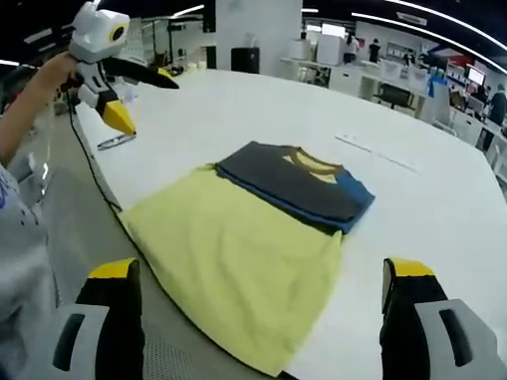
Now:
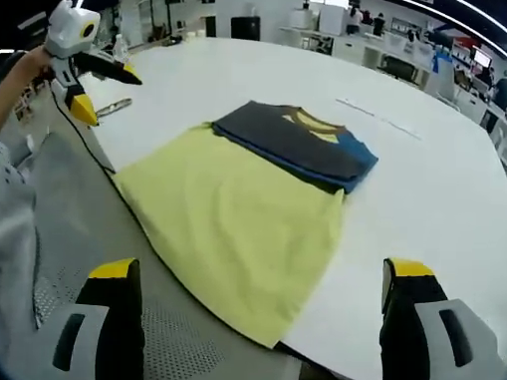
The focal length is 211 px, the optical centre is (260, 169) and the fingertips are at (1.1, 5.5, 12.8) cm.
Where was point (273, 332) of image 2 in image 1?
[276, 363]
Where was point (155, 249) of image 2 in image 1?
[162, 286]
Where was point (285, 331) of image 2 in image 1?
[288, 362]
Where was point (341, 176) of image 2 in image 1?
[339, 217]
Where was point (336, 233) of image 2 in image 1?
[335, 272]
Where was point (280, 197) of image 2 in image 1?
[281, 240]
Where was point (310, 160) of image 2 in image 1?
[310, 202]
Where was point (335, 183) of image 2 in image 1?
[333, 224]
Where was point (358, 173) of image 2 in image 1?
[355, 213]
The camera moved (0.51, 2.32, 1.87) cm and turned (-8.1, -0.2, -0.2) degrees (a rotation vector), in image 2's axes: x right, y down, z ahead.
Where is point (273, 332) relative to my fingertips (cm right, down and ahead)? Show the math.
In image 1: (276, 363)
Lens distortion: too large to triangulate
Depth by eye ≈ 16.9 cm
Right of the camera ≈ 1.3 cm
Down from the camera ≈ 16.7 cm
Offset = (right, down, depth) - fingertips = (1.3, 16.7, 16.9) - (1.1, 5.5, 12.8) = (0.2, 11.2, 4.1) cm
Would the fingertips close on that exact spot? no
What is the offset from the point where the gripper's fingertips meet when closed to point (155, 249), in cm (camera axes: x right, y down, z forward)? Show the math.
In image 1: (162, 286)
Lens distortion: too large to triangulate
Depth by eye ≈ 23.9 cm
Right of the camera ≈ -13.8 cm
Down from the camera ≈ 10.5 cm
Offset = (right, down, depth) - fingertips = (-13.8, 10.5, 23.9) - (1.1, 5.5, 12.8) = (-14.9, 5.0, 11.1) cm
Would the fingertips close on that exact spot? no
